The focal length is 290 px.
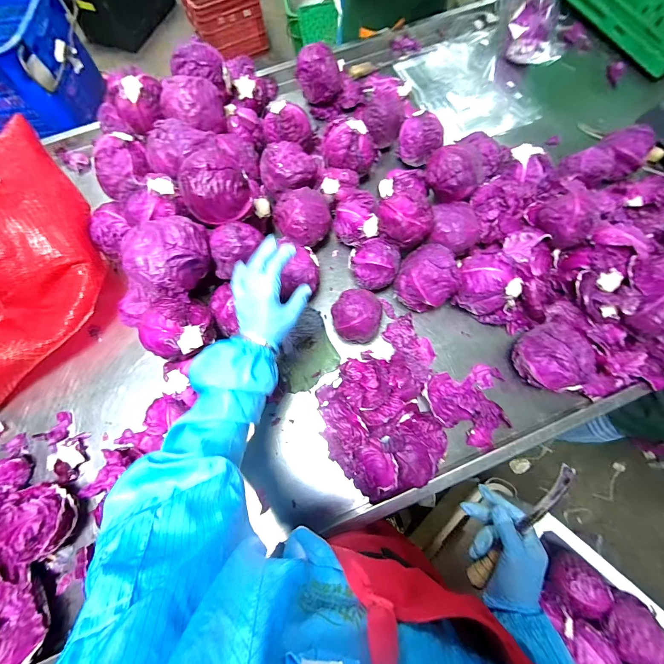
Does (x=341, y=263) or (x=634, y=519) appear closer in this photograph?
(x=341, y=263)

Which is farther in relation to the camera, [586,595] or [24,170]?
[586,595]

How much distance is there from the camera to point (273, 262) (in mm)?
410

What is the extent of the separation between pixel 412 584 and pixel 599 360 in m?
0.507

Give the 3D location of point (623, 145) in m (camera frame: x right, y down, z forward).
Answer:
(0.620, -0.396, 0.624)

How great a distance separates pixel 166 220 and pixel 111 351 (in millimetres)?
354

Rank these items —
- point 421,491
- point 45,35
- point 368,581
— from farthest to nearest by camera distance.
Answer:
1. point 45,35
2. point 421,491
3. point 368,581

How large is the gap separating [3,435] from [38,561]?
0.830 feet

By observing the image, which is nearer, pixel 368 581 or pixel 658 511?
pixel 368 581

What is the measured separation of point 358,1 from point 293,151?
0.645m

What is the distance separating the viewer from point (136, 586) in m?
0.187

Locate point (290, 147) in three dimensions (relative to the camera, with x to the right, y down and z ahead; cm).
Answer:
(-8.8, -39.3, 62.5)

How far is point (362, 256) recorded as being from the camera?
0.579 metres

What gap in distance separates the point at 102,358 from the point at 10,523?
0.298 metres

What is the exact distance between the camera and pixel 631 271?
0.527 meters

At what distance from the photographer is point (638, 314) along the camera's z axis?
0.531 metres

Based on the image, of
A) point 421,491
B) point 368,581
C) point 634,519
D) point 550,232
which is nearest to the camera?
point 368,581

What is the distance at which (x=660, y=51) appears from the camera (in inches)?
27.80

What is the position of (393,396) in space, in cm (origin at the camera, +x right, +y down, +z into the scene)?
(11.4, 12.2, 54.8)

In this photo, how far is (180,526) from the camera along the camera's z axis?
245 millimetres

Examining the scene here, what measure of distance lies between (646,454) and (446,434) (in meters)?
1.294

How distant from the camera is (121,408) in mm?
587

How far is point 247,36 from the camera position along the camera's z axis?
1742mm
